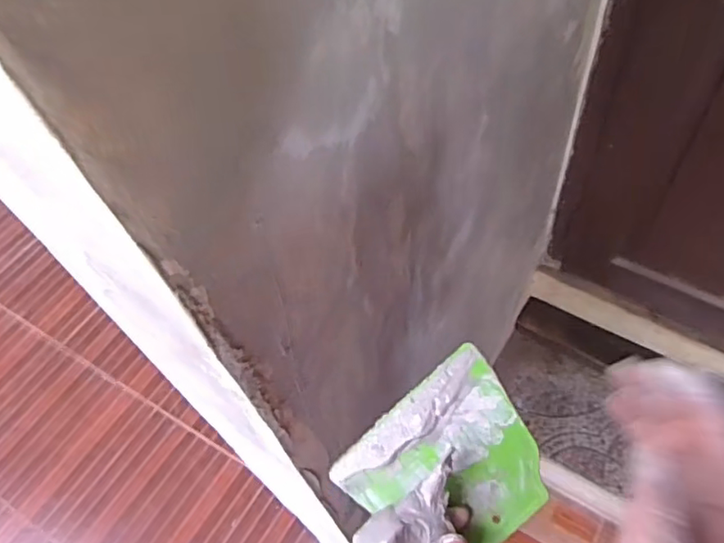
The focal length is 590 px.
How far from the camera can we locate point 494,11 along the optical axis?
1.846 ft

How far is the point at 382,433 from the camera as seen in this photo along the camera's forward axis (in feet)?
1.29

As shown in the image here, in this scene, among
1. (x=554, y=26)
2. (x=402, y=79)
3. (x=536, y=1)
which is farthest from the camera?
(x=554, y=26)

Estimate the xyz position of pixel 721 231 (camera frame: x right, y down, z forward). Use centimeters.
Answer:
(74.9, -8.4, 118.4)

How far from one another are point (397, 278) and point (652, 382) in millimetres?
330

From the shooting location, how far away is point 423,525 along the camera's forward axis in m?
0.35

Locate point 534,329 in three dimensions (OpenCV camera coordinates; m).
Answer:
(0.447, 0.150, 1.500)

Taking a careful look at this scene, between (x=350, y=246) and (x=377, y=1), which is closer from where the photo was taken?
(x=377, y=1)

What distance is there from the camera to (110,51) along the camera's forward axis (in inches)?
9.19

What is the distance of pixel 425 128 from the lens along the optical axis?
1.720ft

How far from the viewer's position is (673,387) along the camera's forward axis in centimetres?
30.3

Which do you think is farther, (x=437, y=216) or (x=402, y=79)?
(x=437, y=216)

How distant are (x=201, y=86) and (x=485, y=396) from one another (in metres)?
0.25

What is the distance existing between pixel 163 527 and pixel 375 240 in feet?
4.46

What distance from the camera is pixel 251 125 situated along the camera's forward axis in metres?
0.32

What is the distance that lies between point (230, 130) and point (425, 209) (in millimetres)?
324

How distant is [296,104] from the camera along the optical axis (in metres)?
0.35

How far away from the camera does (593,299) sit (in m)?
1.45

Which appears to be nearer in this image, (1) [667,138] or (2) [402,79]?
(2) [402,79]

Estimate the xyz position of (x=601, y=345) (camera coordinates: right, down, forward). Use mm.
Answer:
(624, 192, 1495)

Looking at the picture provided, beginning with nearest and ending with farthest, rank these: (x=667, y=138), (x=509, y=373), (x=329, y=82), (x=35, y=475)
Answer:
1. (x=329, y=82)
2. (x=667, y=138)
3. (x=509, y=373)
4. (x=35, y=475)

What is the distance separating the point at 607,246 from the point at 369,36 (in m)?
1.09

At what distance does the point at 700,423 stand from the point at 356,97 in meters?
0.28
